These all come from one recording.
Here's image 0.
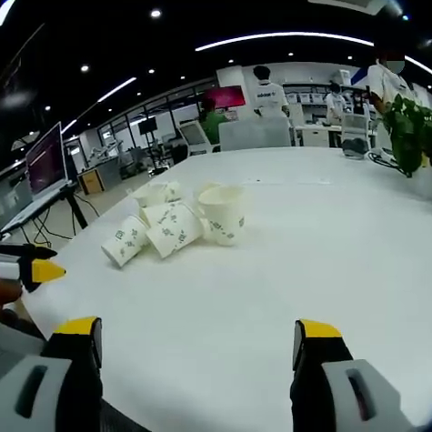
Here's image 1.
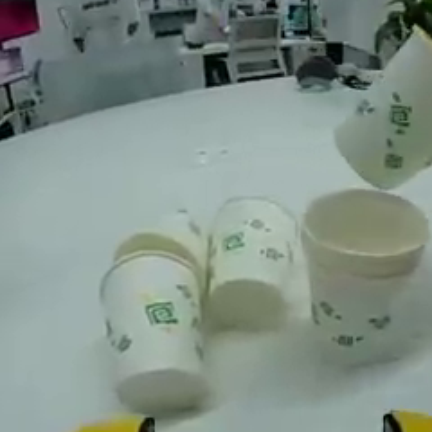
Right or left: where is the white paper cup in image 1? right
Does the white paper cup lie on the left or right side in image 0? left
